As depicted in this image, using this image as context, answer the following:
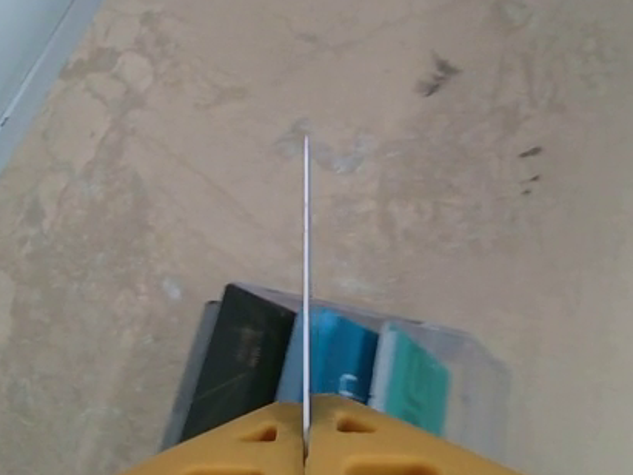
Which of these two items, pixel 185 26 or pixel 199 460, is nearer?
pixel 199 460

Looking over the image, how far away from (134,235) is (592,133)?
26.2cm

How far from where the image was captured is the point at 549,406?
26.8 centimetres

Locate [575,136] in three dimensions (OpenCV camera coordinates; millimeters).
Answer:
(139, -54, 324)

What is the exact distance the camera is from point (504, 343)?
0.283 metres

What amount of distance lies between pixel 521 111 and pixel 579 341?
0.132 m

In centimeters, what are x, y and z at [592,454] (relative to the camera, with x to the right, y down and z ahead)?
(11.5, 9.0, 25.7)

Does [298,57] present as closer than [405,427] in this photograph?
No

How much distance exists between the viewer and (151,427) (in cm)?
29.6

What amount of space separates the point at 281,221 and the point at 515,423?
15.4cm

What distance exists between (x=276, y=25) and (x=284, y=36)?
1.3cm

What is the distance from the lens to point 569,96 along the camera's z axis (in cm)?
33.6

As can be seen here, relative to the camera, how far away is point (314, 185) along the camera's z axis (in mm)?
341

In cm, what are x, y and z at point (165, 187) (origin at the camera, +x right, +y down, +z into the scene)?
(-9.2, -3.0, 36.1)

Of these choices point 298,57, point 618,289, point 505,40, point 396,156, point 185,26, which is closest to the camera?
point 618,289

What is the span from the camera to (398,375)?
23.8cm

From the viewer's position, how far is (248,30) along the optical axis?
16.05 inches

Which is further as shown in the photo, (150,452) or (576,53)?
(576,53)

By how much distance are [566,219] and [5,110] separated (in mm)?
387

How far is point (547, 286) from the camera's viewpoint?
291mm

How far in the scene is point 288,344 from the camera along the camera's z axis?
24.6cm

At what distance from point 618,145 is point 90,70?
34.6 centimetres

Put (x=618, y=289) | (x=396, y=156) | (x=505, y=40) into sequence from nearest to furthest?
(x=618, y=289) → (x=396, y=156) → (x=505, y=40)
